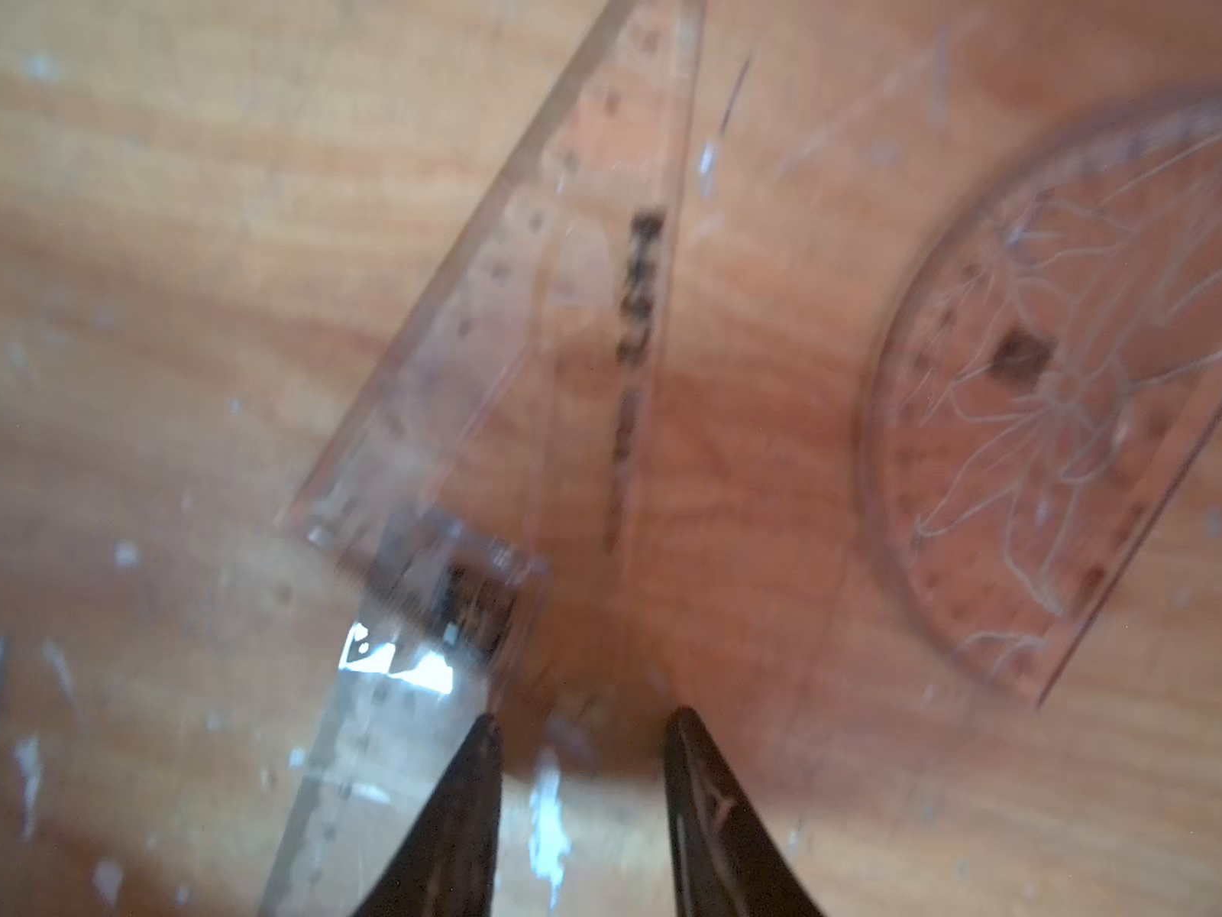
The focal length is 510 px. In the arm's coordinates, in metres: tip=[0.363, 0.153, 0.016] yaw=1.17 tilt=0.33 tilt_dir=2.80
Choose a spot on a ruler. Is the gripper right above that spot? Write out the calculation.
Ruler: at (379, 746)
Spot straight below the gripper: (590, 732)
Gap right in the picture ≈ -0.040 m
Gap up in the picture ≈ -0.004 m
Picture right, in the arm's axes = (cos(yaw), sin(yaw)) = (cos(1.17), sin(1.17)) = (0.390, 0.921)
Picture up, in the arm's axes = (-sin(yaw), cos(yaw)) = (-0.921, 0.390)
Move = gap right × picture right + gap up × picture up = -0.040 × (0.390, 0.921) + (-0.004) × (-0.921, 0.390) = (-0.012, -0.038) m
Target = tip + move = (0.363, 0.153) + (-0.012, -0.038) = (0.351, 0.115) m
Length of the move = √((-0.012)² + (-0.038)²) = 0.040 m
Lined up (within 0.02 m)? 0.040 ≥ 0.02, so no
